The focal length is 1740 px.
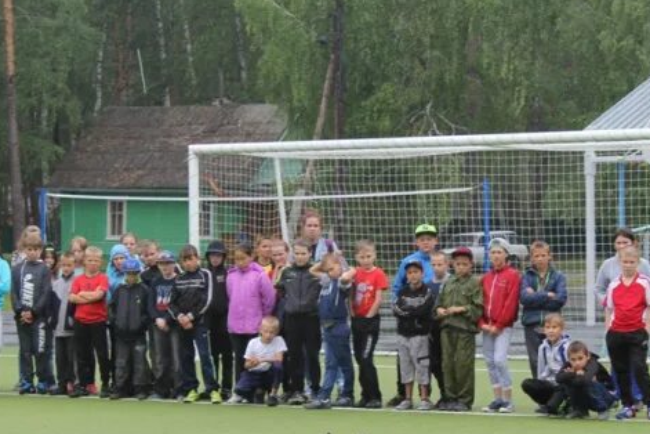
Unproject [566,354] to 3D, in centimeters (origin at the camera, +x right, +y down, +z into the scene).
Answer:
(218, 124, 1576)

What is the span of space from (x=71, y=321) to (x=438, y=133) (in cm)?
2623

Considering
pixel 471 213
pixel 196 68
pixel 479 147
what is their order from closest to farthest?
pixel 479 147
pixel 471 213
pixel 196 68

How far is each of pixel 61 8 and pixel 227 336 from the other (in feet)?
129

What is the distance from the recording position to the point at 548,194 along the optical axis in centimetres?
2527

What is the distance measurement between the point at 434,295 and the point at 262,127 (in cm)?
3936

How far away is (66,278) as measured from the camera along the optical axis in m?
18.9

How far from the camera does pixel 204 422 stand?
1563cm

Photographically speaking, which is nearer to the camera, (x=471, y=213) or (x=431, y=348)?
(x=431, y=348)

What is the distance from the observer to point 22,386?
1889 centimetres

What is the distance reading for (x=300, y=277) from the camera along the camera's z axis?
17351 millimetres

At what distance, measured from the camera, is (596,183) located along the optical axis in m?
25.7

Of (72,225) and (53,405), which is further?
(72,225)

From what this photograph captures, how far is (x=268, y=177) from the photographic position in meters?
25.2

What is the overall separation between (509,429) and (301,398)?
10.4 ft

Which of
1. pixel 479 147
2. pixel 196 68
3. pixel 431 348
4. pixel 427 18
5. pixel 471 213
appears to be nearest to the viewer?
pixel 431 348

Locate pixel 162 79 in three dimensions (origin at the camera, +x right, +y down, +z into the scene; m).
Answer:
(-6.32, -5.33, 67.60)

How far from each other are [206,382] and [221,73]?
48.8 metres

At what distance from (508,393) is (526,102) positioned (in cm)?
2857

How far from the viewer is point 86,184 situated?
56762mm

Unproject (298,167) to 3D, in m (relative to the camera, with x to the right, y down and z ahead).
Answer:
(-0.38, -0.70, 25.03)

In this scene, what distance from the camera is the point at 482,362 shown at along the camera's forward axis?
74.4ft
